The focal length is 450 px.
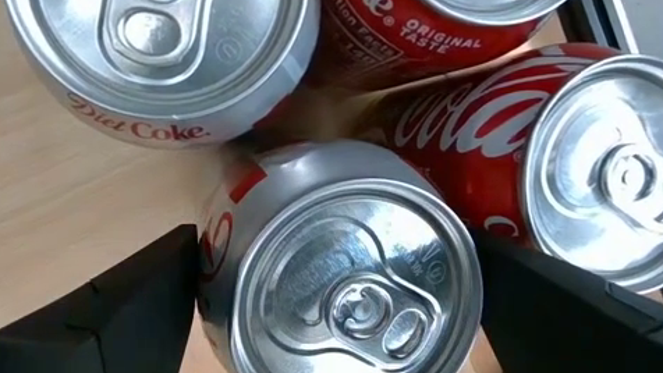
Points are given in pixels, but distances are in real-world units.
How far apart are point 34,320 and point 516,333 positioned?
8.1 cm

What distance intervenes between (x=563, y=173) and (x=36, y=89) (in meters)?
0.198

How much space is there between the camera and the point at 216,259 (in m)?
0.095

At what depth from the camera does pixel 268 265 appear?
0.088 metres

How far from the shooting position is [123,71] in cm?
7.9

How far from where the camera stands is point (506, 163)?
104 millimetres

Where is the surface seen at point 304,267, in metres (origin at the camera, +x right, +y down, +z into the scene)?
(-0.006, 0.016, 0.091)

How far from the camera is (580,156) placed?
0.335 feet

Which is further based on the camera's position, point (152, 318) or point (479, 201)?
point (479, 201)

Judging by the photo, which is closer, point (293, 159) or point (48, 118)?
point (293, 159)

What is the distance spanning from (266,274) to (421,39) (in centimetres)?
6.1

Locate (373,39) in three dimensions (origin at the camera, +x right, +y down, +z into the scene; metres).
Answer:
(0.010, -0.034, 0.105)

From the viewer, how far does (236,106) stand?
88 mm

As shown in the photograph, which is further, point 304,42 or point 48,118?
point 48,118

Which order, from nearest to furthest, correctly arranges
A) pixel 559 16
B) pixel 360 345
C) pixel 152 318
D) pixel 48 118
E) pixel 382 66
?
pixel 152 318, pixel 360 345, pixel 382 66, pixel 48 118, pixel 559 16

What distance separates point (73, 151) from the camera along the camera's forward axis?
7.40 inches

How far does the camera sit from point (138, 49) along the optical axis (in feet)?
0.261

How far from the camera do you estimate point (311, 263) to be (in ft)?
0.298

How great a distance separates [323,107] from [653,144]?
13.3 cm

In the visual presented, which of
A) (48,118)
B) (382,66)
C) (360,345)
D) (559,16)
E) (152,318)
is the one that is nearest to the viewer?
(152,318)

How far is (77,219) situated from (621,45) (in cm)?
31.8

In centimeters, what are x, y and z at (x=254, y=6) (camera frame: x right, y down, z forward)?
(-1.5, -3.4, 8.4)

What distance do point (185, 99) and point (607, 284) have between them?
8.0 centimetres
